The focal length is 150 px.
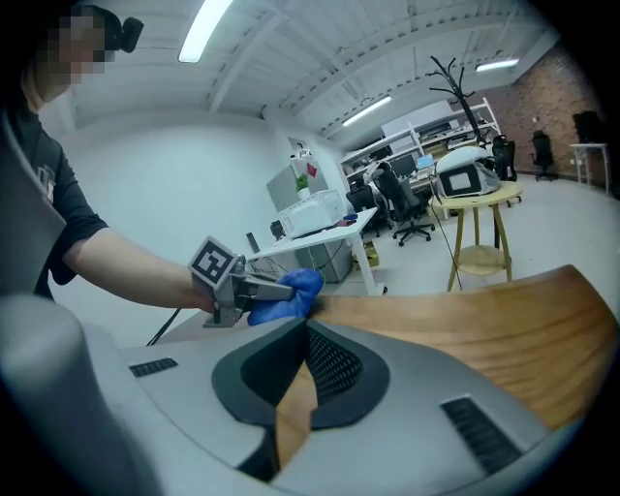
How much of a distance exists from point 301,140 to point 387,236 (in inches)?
89.64

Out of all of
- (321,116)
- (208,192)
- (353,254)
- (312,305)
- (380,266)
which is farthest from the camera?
(321,116)

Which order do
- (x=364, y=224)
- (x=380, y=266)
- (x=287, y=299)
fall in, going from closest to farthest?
(x=287, y=299) → (x=364, y=224) → (x=380, y=266)

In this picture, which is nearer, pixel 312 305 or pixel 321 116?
pixel 312 305

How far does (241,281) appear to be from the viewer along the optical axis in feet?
0.754

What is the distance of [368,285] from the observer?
1.025 metres

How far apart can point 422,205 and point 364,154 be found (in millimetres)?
2593

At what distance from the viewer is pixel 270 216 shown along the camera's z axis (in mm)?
1815

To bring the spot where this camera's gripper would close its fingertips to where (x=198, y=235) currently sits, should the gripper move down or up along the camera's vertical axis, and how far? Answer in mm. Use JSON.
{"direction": "up", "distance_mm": 158}

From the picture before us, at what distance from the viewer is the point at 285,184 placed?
1616 mm

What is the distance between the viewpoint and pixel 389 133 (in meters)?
3.306

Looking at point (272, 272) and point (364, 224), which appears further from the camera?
point (272, 272)

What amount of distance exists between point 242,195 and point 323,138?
3202 millimetres

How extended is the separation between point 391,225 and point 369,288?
2305 mm

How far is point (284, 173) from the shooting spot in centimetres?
156.7

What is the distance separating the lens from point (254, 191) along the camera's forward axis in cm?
169.1

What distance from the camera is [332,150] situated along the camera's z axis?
3647 millimetres

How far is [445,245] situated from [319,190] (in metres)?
1.665

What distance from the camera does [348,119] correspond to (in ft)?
8.339

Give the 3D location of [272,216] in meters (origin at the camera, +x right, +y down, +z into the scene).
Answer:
(-0.464, -0.394, 1.834)

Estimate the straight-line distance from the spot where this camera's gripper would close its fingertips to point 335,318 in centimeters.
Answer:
15.4

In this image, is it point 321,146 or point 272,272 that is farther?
point 321,146

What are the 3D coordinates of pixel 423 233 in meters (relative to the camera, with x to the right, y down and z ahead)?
(1.577, -0.180, 1.707)

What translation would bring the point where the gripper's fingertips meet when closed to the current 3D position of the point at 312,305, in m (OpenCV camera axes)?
(0.015, 0.071, 0.192)

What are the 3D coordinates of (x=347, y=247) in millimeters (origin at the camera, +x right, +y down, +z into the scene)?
(502, 6, 1877)

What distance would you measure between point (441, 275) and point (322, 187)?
158.4 cm

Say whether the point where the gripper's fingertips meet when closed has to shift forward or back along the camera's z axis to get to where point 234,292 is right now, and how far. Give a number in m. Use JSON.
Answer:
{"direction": "forward", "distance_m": 0.122}
